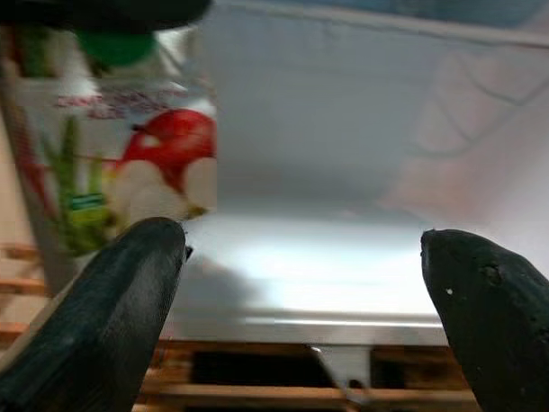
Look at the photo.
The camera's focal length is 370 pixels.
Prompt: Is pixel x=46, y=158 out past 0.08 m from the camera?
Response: Yes.

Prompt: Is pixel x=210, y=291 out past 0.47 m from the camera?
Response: No.

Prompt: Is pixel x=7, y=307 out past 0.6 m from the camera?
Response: No.

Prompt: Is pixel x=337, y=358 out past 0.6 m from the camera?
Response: No.

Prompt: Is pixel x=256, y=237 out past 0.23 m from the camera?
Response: Yes.

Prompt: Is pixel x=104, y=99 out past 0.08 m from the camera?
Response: Yes.

